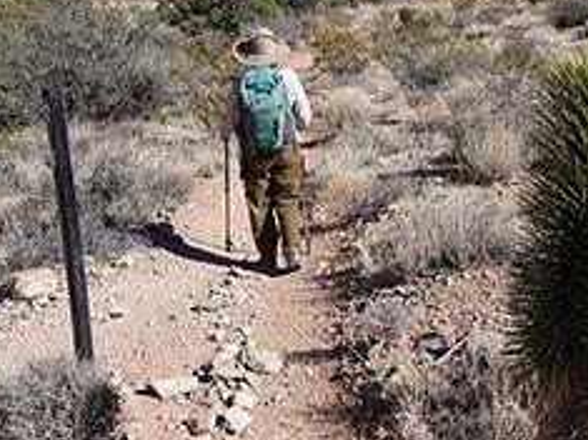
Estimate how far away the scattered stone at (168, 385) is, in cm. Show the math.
Edge pixels: (145, 390), (200, 384)
True size ≈ 31.2 cm
Size in pixels = √((200 − 145)² + (390 − 384)²) = 55 px
Focal length ≈ 820 px
Distance = focal length × true size / size in pixels = 820 × 31.2 / 55 = 465.2 cm
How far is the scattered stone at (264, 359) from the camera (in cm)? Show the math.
Edge pixels: (239, 354), (283, 366)
True size ≈ 27.3 cm
Size in pixels = √((283 − 239)² + (366 − 354)²) = 46 px
Distance = focal length × true size / size in pixels = 820 × 27.3 / 46 = 486.7 cm
